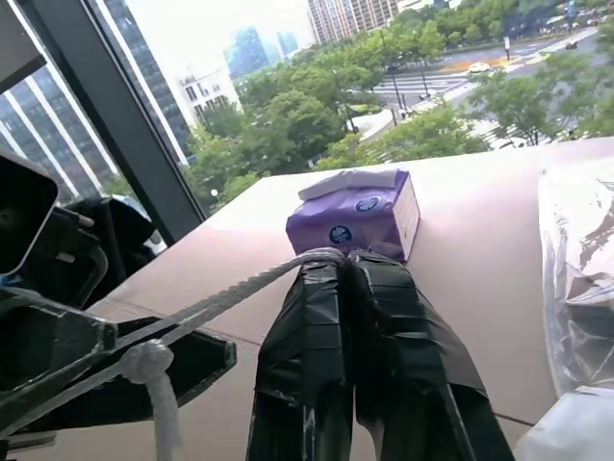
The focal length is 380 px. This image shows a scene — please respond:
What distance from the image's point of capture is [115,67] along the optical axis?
49.88 inches

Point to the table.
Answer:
(461, 289)

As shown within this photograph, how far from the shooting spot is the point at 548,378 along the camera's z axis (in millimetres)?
218

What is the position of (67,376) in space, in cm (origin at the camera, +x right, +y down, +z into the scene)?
(-4.6, 2.8, 7.3)

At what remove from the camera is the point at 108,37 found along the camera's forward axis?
1249 millimetres

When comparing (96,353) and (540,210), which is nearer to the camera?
(96,353)

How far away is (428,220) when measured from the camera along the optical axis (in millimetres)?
417

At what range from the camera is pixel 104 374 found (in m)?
0.078

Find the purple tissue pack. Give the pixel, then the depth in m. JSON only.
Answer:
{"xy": [357, 214], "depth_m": 0.351}

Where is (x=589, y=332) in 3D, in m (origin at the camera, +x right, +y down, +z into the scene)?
(0.163, 0.059, 0.221)

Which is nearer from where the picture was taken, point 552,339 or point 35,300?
point 35,300

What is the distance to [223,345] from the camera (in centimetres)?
10.2

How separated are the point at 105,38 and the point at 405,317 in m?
1.504

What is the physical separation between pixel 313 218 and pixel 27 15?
3.998 ft

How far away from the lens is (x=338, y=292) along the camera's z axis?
74 millimetres

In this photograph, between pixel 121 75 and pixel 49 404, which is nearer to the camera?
pixel 49 404

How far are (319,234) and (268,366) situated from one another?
1.034ft

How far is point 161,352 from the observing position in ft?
0.252

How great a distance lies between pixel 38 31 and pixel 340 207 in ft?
4.083
